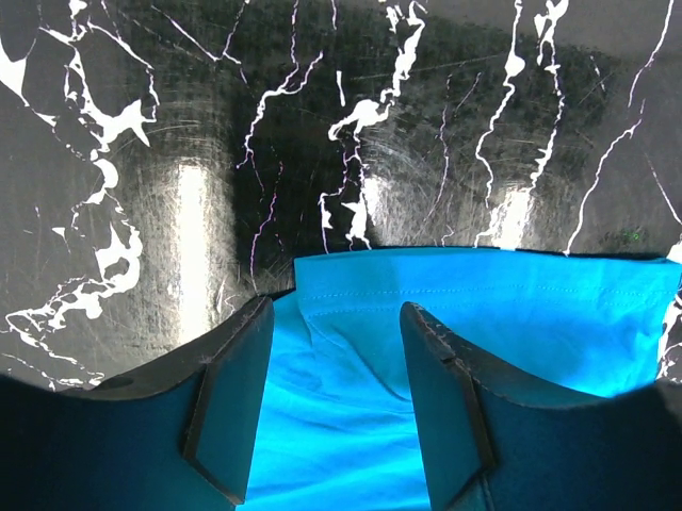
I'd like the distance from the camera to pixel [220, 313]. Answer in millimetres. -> 169
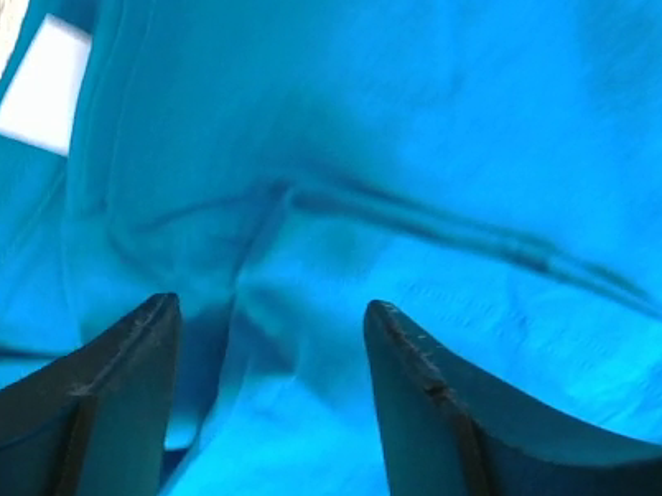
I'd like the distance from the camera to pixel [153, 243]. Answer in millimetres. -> 153
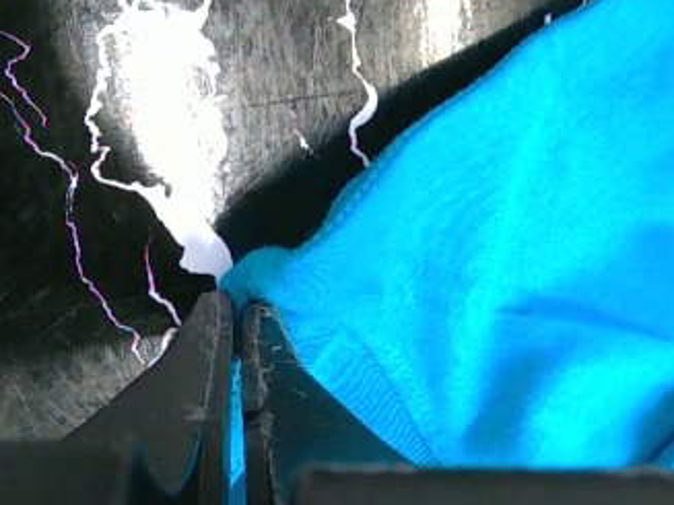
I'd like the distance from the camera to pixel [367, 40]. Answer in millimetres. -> 143
